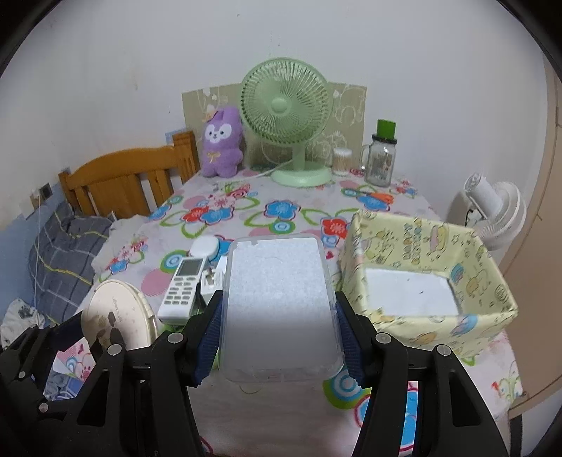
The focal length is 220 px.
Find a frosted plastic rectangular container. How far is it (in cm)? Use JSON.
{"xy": [280, 329], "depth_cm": 9.2}
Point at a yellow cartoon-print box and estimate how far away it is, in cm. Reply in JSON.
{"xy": [379, 240], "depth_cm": 25.9}
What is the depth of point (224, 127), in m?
0.557
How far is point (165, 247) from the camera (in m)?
0.362
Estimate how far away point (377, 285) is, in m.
0.266
